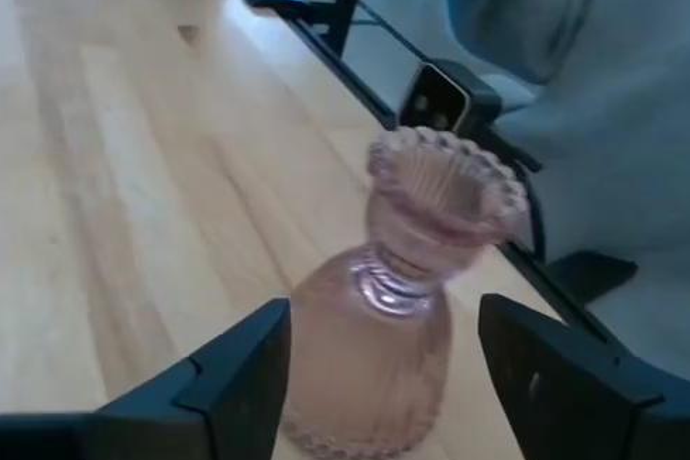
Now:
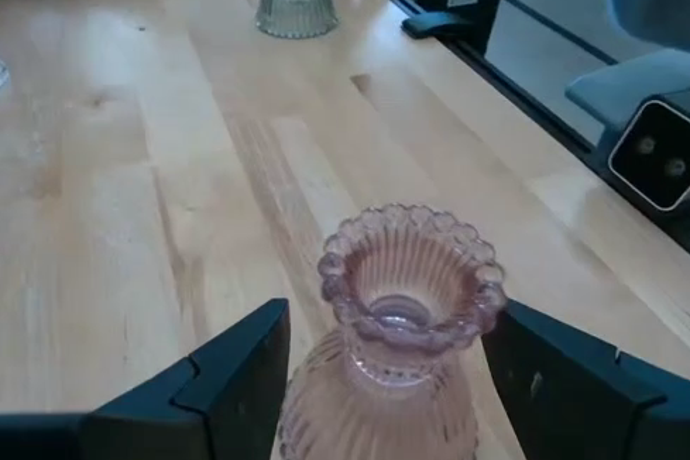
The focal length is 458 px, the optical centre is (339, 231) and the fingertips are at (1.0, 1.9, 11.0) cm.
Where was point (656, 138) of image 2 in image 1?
[428, 97]
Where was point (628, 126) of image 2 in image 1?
[411, 86]
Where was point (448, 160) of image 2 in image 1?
[256, 107]
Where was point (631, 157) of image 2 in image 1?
[411, 114]
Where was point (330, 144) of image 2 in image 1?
[139, 77]
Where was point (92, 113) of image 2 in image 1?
out of view
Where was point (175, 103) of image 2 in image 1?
out of view
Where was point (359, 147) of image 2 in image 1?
[169, 84]
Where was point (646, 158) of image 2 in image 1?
[421, 115]
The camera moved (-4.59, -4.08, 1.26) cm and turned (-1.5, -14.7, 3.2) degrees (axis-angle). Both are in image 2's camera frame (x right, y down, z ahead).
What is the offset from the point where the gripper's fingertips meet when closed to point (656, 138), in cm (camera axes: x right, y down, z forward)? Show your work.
In image 1: (428, 97)
Lens distortion: small
Corrected for the turn = (428, 97) rotated by (1.5, 14.7, -3.2) degrees = (552, 63)
Disparity in x = 552 − 656 = -104 px
Pixels from centre = 552 − 339 = 213 px
Depth = (focal length × move right − pixels from centre × move ahead) ÷ disparity = (458 × (-4.59) − 213 × 1.26) ÷ (-104) = (-2102.22 − 268.38) ÷ (-104) = -2370.6 ÷ (-104) = 22.8 cm
Right of the camera ≈ 16.0 cm
Down from the camera ≈ -4.7 cm
From the fingertips = (right, down, depth) − fingertips = (16.0, -4.7, 22.8) − (1.0, 1.9, 11.0) = (15.0, -6.6, 11.8) cm
Between the fingers? no
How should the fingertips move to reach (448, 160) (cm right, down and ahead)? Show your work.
In image 1: (256, 107)
Lens distortion: small
Corrected for the turn = (256, 107) rotated by (1.5, 14.7, -3.2) degrees = (367, 97)
Disparity in x = 367 − 448 = -81 px
Pixels from centre = 367 − 339 = 28 px
Depth = (focal length × move right − pixels from centre × move ahead) ÷ disparity = (458 × (-4.59) − 28 × 1.26) ÷ (-81) = (-2102.22 − 35.28) ÷ (-81) = -2137.5 ÷ (-81) = 26.4 cm
Right of the camera = (x − centre x) × depth ÷ focal length = (448 − 339) × 26.4 ÷ 458 = 6.3 cm
Down from the camera = (y − centre y) × depth ÷ focal length = (160 − 231) × 26.4 ÷ 458 = -4.1 cm
From the fingertips = (right, down, depth) − fingertips = (6.3, -4.1, 26.4) − (1.0, 1.9, 11.0) = (5.3, -6.0, 15.4) cm
Between the fingers? no
